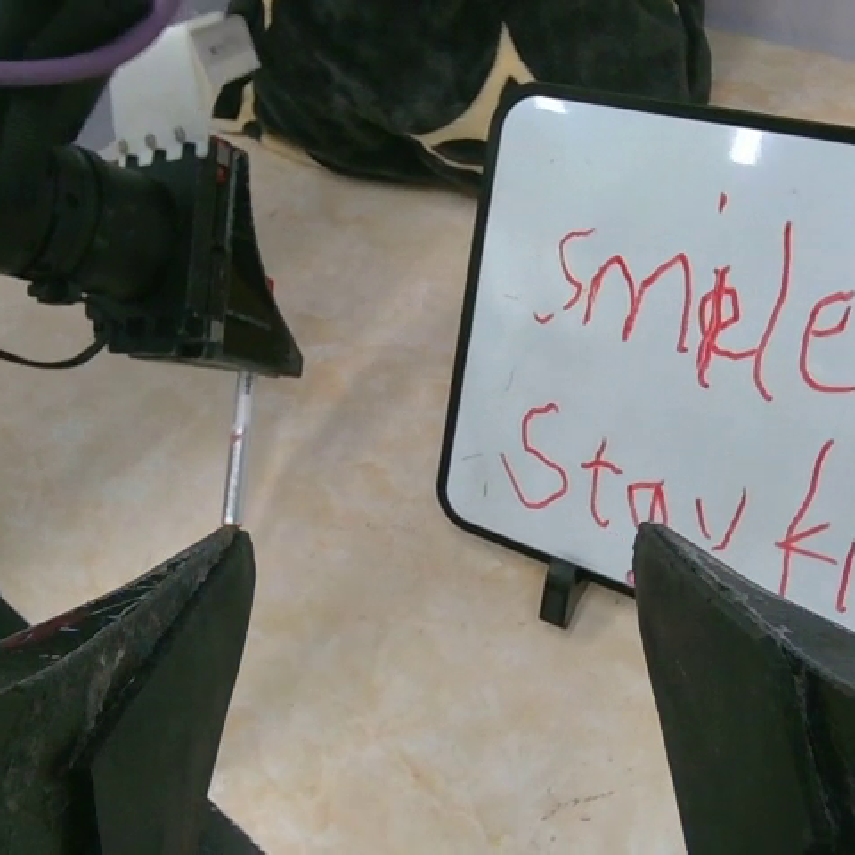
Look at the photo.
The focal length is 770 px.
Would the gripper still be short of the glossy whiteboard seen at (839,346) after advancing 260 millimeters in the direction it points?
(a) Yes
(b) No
(b)
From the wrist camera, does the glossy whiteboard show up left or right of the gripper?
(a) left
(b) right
(b)
